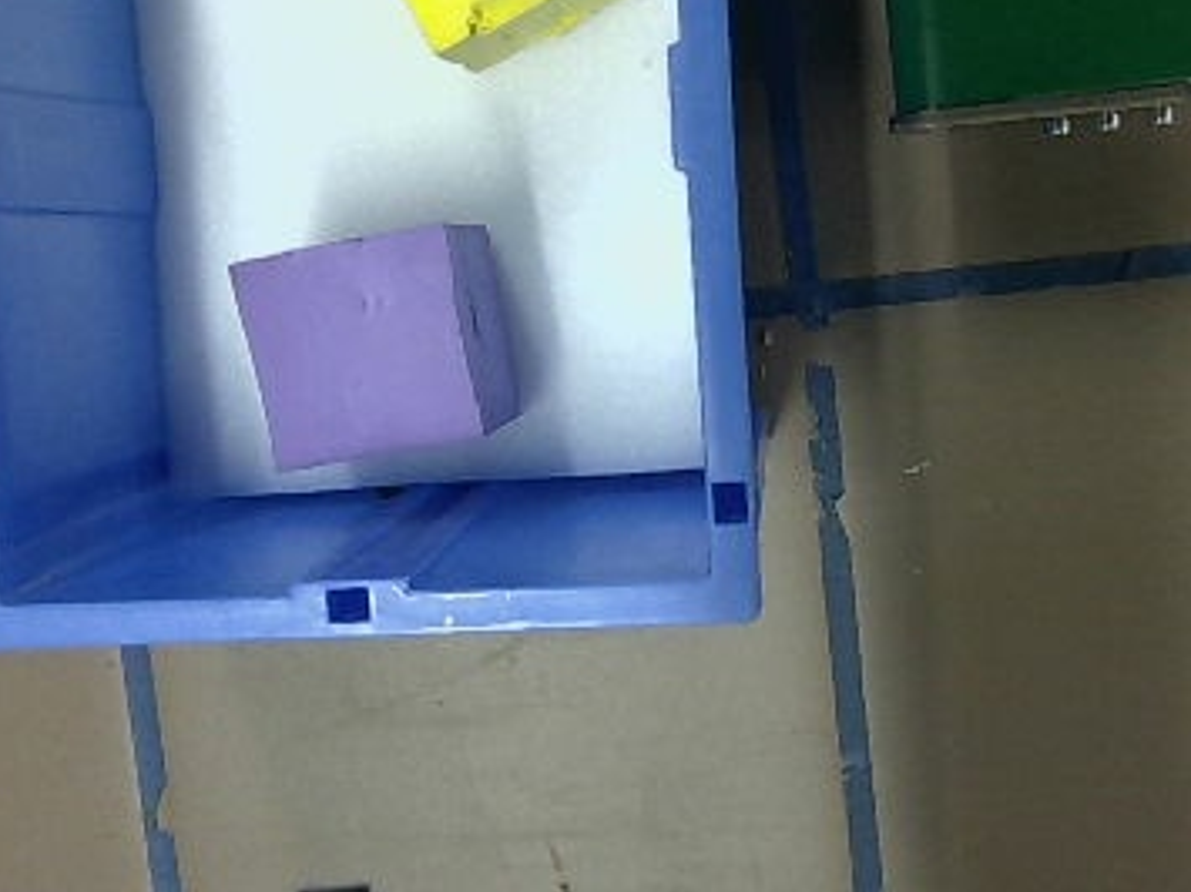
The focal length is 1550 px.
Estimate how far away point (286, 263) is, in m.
0.415
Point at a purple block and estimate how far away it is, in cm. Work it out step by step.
Pixel: (380, 340)
Edges: (358, 239), (394, 447)
Size in the image = sqrt((394 - 358)**2 + (447 - 239)**2) = 211 px
Actual size ~ 5.7 cm
Depth = focal length * actual size / size in the image = 1550 * 5.7 / 211 = 41.9 cm
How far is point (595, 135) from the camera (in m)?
0.464
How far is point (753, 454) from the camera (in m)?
0.372
